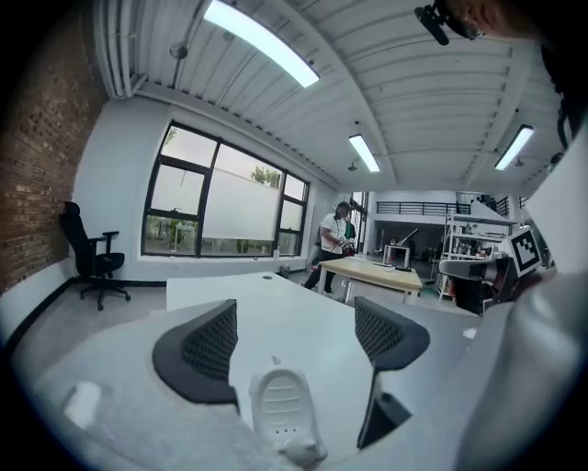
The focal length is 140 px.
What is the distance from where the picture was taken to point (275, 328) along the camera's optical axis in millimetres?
354

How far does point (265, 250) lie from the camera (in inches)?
121.19

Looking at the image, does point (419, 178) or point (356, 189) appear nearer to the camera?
point (419, 178)

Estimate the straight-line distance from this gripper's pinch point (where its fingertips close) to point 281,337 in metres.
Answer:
0.322

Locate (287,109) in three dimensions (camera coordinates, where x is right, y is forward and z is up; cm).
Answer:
(-10.2, 167.3, 180.6)

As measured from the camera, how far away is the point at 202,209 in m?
2.026

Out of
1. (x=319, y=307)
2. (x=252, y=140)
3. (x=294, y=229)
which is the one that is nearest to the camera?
(x=319, y=307)

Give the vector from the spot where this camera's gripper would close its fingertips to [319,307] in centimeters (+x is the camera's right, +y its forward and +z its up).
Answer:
(9.3, 39.7, -25.6)

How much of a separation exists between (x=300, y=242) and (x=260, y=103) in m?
3.184

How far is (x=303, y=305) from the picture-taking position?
0.511 meters

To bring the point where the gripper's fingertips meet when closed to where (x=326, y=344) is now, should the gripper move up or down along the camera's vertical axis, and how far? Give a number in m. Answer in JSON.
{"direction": "down", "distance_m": 0.256}

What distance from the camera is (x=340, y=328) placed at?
0.378 metres

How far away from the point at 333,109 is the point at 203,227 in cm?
270.2

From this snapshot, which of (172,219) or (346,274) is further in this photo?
(172,219)

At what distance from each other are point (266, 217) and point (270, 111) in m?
2.012

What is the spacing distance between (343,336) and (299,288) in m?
0.358

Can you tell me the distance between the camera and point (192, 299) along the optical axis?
0.391 meters

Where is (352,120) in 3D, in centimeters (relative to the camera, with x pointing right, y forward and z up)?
(88.7, 169.5, 166.5)

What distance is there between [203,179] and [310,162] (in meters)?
2.431

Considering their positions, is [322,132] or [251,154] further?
[251,154]

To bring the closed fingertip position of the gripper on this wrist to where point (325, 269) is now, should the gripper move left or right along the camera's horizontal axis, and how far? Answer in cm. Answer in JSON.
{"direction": "right", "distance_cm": 33.1}

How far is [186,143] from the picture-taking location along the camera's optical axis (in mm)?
1681

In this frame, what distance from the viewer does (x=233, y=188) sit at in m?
2.398

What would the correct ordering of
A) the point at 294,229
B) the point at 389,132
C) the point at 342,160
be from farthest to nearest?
the point at 294,229 → the point at 342,160 → the point at 389,132

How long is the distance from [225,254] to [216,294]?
7.162 feet

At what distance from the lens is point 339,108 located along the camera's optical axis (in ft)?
4.941

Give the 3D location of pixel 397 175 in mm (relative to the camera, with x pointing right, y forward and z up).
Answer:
(2638, 2926, 1409)
